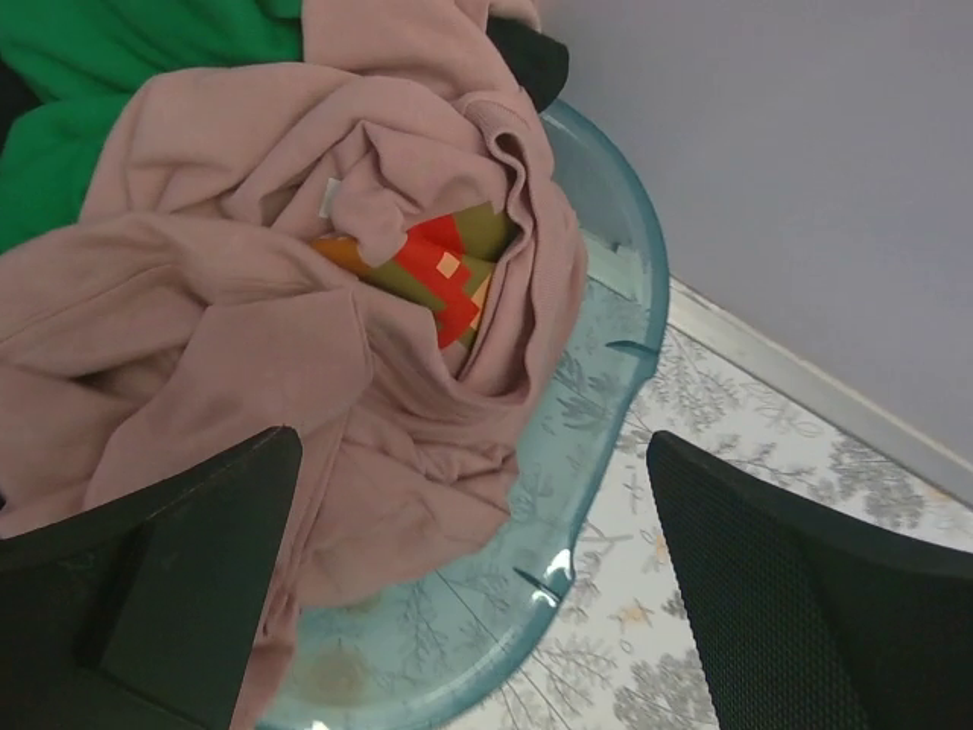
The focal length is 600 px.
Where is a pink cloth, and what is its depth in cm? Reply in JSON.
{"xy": [174, 326], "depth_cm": 19.0}
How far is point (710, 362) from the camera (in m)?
0.34
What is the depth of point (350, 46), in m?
0.19
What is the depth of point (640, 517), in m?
0.32
